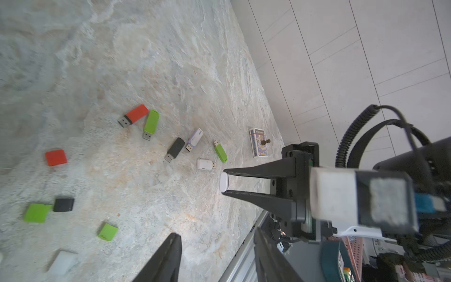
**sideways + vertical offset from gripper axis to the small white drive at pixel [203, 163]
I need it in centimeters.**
To center the small white drive at pixel [203, 163] on the tool axis, the gripper moves 3.3 centimeters left and 9.5 centimeters down.

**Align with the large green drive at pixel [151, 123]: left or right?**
In the photo, the large green drive at pixel [151, 123] is found to the left of the gripper.

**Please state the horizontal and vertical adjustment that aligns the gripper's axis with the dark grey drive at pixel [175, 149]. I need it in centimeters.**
To line the gripper up with the dark grey drive at pixel [175, 149] in its own frame, it should move 8.4 centimeters left and 5.0 centimeters down.

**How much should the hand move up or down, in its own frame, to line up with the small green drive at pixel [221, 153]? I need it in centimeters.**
For the arm to point straight at the small green drive at pixel [221, 153], its up/down shift in the end effector's frame is 9.6 centimeters down.

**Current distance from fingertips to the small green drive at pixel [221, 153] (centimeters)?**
Straight-line range from the fingertips to the small green drive at pixel [221, 153]: 28.7 centimeters.

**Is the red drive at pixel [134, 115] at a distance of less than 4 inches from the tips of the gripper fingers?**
no

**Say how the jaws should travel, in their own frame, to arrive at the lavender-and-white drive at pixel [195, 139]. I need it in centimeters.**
In gripper coordinates, the offset from the fingertips to the lavender-and-white drive at pixel [195, 139] is 5.2 centimeters left, 4.9 centimeters down and 24.6 centimeters forward.

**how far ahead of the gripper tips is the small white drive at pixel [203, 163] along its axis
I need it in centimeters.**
Only counting the approach direction, the small white drive at pixel [203, 163] is forward of the fingertip plane by 22.6 centimeters.

